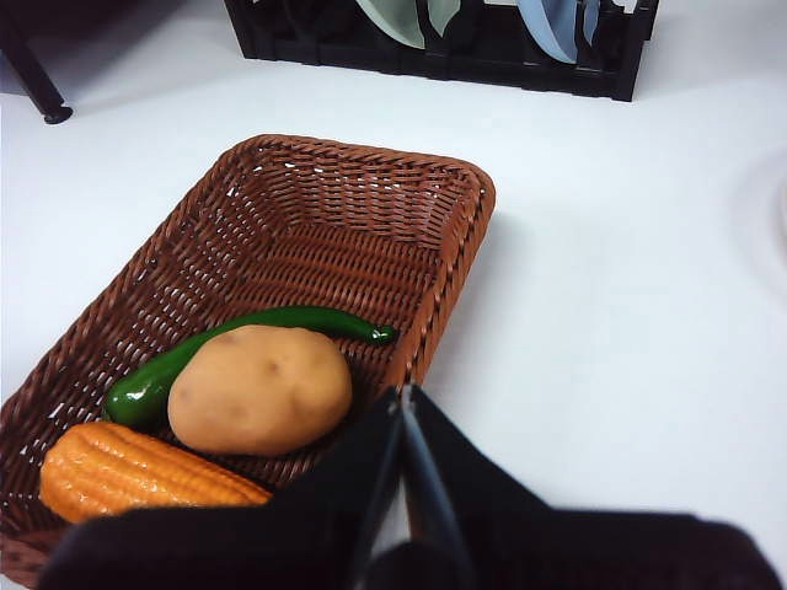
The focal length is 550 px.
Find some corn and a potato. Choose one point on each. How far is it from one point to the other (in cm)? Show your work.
Corn: pixel (105, 467), depth ~ 25.3 cm
Potato: pixel (263, 390), depth ~ 25.9 cm
Difference across the image ~ 7.8 cm
Depth difference = 25.9 - 25.3 = 0.6 cm
Distance = sqrt(difference across the image**2 + depth difference**2) = sqrt(7.8**2 + 0.6**2) = 7.8 cm
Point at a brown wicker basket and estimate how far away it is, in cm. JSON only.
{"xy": [370, 232], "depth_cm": 39.5}
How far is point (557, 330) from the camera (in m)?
0.35
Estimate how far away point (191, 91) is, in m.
0.56
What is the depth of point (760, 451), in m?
0.29
